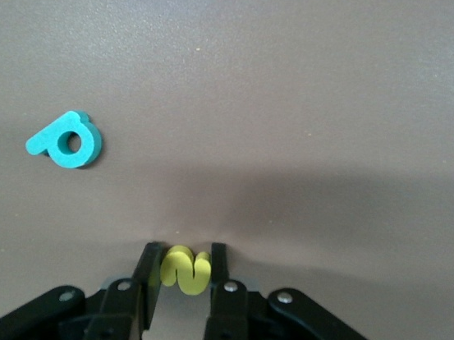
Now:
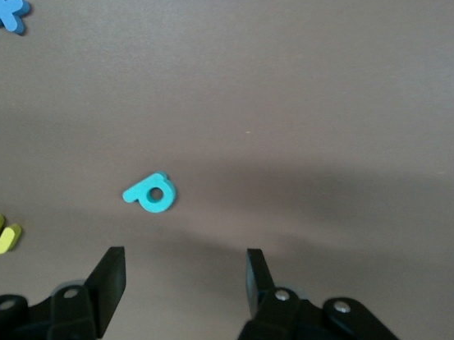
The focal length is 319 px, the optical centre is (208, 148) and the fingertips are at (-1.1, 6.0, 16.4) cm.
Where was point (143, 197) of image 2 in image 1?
[53, 147]
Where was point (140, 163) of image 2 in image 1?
[52, 99]
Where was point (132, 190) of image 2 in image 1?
[38, 138]
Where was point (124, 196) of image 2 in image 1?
[27, 146]
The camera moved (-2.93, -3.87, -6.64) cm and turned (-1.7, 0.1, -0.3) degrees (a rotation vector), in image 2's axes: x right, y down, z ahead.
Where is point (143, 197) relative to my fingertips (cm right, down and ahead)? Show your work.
Same point in image 1: (53, 147)
Lens distortion: small
Corrected for the turn = (53, 147) rotated by (1.7, -0.1, 0.3) degrees = (52, 137)
Shift in x = 52 - 143 = -91 px
Pixels from centre = 52 - 208 = -156 px
Depth = (focal length * move right - pixels from centre * move ahead) / shift = (319 * (-2.93) - (-156) * (-6.64)) / (-91) = (-934.67 - 1035.84) / (-91) = -1970.51 / (-91) = 21.7 cm
Right of the camera = (x - centre x) * depth / focal length = (143 - 208) * 21.7 / 319 = -4.4 cm
Down from the camera = (y - centre y) * depth / focal length = (197 - 148) * 21.7 / 319 = 3.3 cm
From the fingertips = (right, down, depth) - fingertips = (-4.4, 3.3, 21.7) - (-1.1, 6.0, 16.4) = (-3.3, -2.7, 5.3) cm
Between the fingers? no
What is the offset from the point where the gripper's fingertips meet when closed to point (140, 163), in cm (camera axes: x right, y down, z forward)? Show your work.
Same point in image 1: (52, 99)
Lens distortion: small
Corrected for the turn = (52, 99) rotated by (1.7, -0.1, 0.3) degrees = (51, 88)
Shift in x = 51 - 140 = -89 px
Pixels from centre = 51 - 208 = -157 px
Depth = (focal length * move right - pixels from centre * move ahead) / shift = (319 * (-2.93) - (-157) * (-6.64)) / (-89) = (-934.67 - 1042.48) / (-89) = -1977.15 / (-89) = 22.2 cm
Right of the camera = (x - centre x) * depth / focal length = (140 - 208) * 22.2 / 319 = -4.7 cm
Down from the camera = (y - centre y) * depth / focal length = (163 - 148) * 22.2 / 319 = 1.0 cm
From the fingertips = (right, down, depth) - fingertips = (-4.7, 1.0, 22.2) - (-1.1, 6.0, 16.4) = (-3.6, -5.0, 5.8) cm
Between the fingers? no
